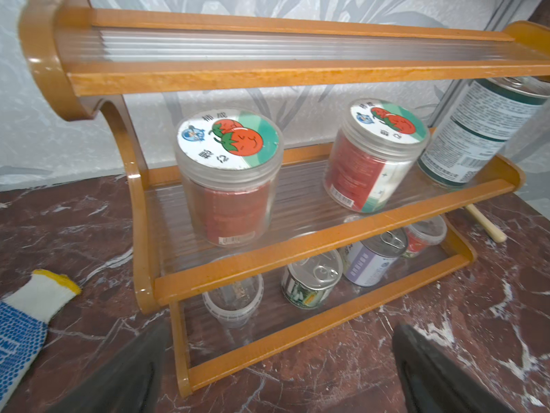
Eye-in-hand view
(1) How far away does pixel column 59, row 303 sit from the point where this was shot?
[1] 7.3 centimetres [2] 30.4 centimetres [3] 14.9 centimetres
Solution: [2] 30.4 centimetres
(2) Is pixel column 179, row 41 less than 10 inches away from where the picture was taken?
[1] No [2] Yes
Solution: [2] Yes
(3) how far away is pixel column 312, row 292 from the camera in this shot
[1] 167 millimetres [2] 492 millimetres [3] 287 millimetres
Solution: [3] 287 millimetres
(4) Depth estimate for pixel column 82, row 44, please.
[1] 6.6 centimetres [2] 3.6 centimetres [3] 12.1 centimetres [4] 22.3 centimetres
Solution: [3] 12.1 centimetres
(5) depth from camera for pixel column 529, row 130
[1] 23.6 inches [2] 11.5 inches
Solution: [1] 23.6 inches
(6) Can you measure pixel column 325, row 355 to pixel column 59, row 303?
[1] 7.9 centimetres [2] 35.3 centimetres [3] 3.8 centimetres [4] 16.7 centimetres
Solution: [2] 35.3 centimetres
